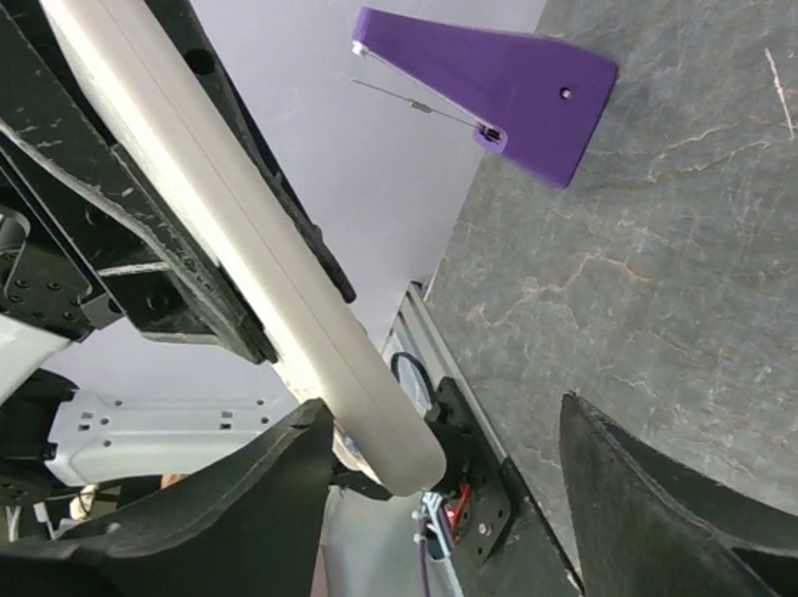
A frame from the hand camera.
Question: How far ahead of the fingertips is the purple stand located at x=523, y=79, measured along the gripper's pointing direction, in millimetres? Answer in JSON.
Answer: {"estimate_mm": 379}

